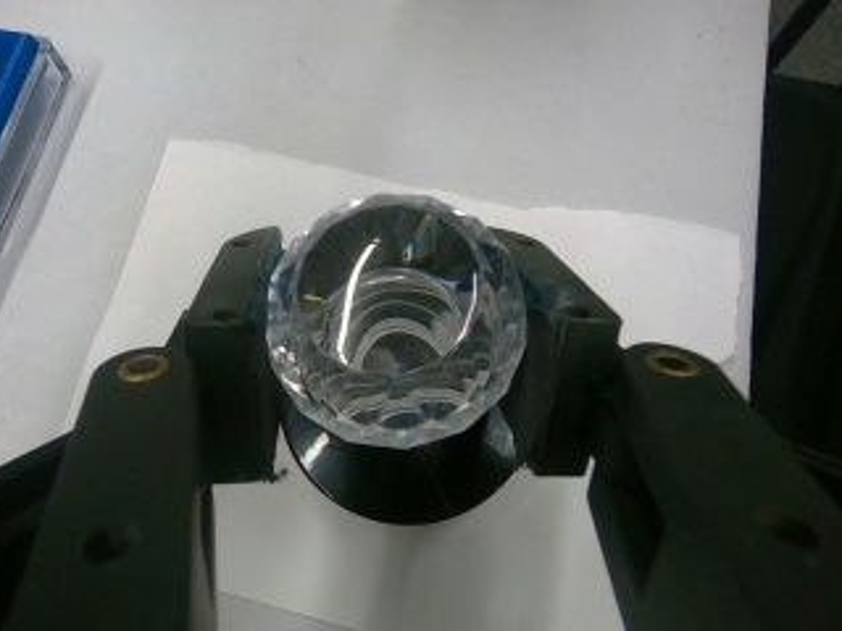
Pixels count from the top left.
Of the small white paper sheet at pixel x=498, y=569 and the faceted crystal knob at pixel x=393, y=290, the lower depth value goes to the faceted crystal knob.
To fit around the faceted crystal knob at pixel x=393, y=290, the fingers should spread 1.6 inches.
